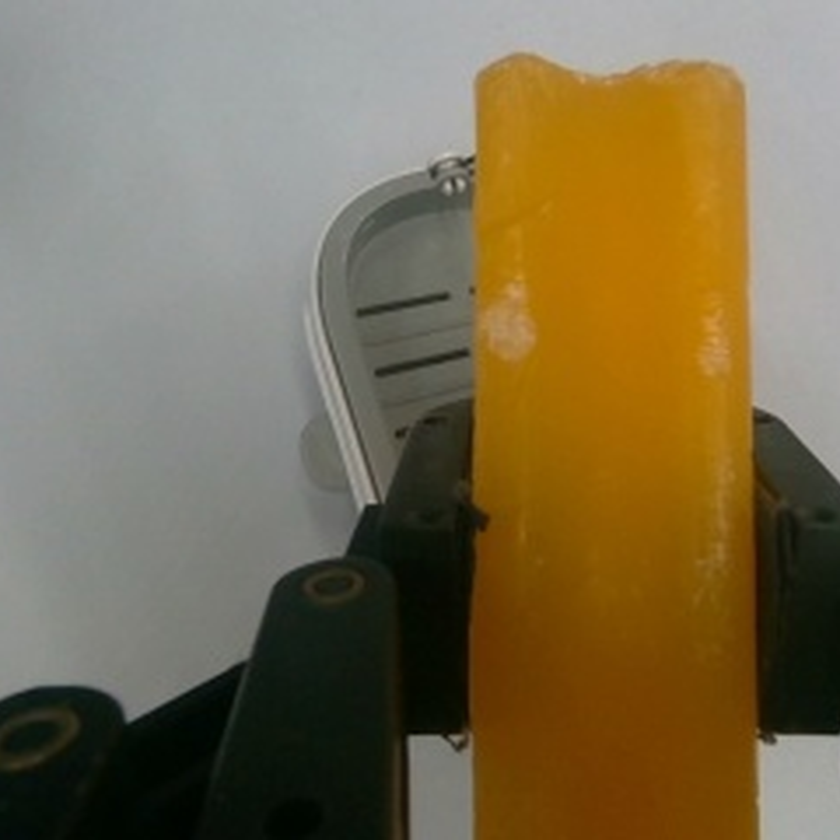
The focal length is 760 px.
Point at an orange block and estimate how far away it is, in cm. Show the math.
Position in the image: (610, 435)
Opposite edges: (474, 448), (750, 448)
Span in pixels = 750 − 474 = 276 px
Physical span ≈ 3.0 cm
Depth = focal length × physical span ÷ span in pixels = 760 × 3.0 ÷ 276 = 8.3 cm
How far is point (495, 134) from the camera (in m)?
0.088
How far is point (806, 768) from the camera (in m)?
0.218
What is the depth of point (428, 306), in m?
0.192
